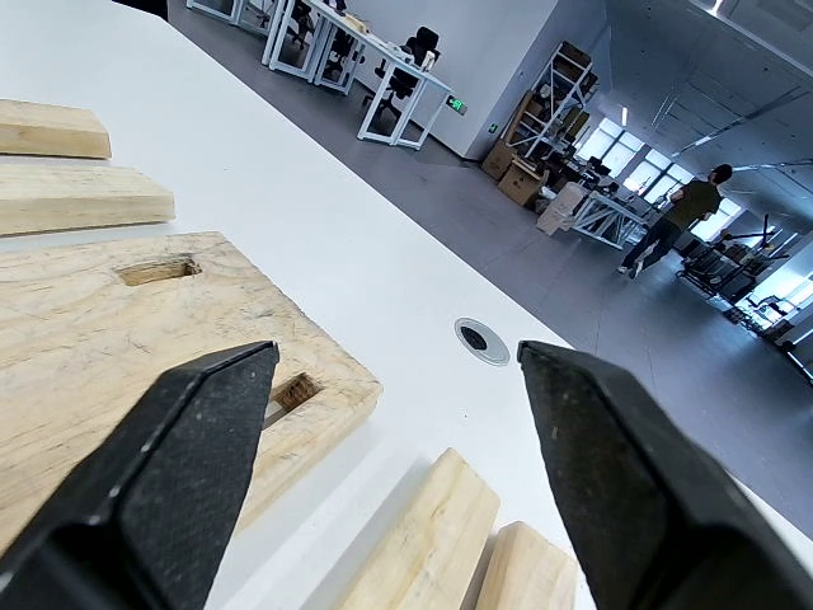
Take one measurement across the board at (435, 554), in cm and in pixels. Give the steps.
Real size ≈ 3.5 cm
Edges: (392, 526), (471, 578)
Size in pixels = √((471 − 392)² + (578 − 526)²) = 95 px
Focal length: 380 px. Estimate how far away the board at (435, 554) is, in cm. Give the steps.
Distance = focal length × real size / size in pixels = 380 × 3.5 / 95 = 14.0 cm
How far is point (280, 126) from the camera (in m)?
0.481
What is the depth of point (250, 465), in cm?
8.6
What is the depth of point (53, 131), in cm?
22.3
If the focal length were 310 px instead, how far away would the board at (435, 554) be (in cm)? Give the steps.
Distance = focal length × real size / size in pixels = 310 × 3.5 / 95 = 11.4 cm
